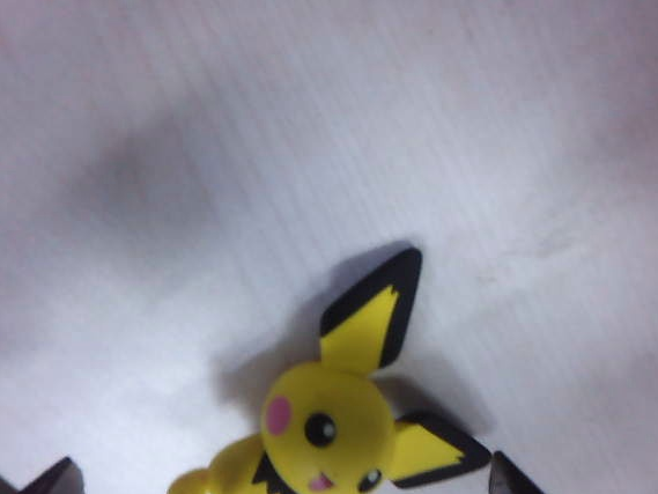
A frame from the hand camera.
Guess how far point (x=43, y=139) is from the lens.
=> 11.4 centimeters
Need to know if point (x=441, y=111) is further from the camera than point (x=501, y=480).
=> yes
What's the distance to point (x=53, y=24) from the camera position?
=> 10.7 centimeters
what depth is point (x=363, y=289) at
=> 12.1 centimeters
